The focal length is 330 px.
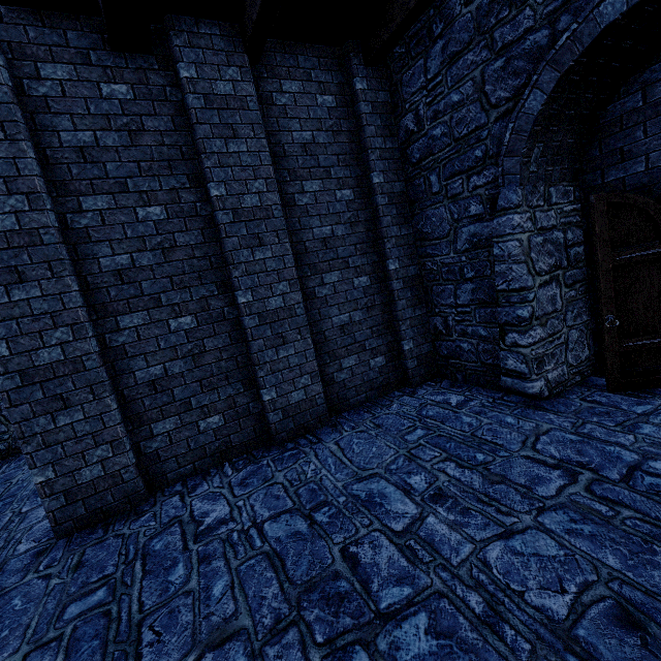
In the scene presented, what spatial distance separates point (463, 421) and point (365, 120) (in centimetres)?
505

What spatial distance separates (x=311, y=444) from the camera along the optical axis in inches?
194

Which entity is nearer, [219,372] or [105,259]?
[105,259]

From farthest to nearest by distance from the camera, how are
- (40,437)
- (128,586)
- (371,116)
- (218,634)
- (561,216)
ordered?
1. (371,116)
2. (561,216)
3. (40,437)
4. (128,586)
5. (218,634)

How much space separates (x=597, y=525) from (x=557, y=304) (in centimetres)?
300

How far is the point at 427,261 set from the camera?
6.00m

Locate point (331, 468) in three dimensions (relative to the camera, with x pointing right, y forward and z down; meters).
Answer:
(0.01, 4.20, 1.75)

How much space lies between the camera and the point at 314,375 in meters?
5.32

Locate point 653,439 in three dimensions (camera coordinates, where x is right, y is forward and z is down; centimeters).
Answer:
(338, 346, 114)

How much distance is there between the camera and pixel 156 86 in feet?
14.2

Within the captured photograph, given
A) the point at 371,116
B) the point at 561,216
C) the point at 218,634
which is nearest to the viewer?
the point at 218,634

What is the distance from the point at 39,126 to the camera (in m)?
3.83

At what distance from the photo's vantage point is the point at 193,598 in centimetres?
275

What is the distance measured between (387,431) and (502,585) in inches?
101

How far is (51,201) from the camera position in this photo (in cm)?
383

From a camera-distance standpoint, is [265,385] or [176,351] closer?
[176,351]

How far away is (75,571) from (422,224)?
654 cm

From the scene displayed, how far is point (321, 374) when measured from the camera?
220 inches

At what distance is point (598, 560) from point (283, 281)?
4.43m

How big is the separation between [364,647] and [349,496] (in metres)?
1.49

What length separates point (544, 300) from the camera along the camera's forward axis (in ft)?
14.9

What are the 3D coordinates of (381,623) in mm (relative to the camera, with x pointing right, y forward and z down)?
(347, 2242, 1986)
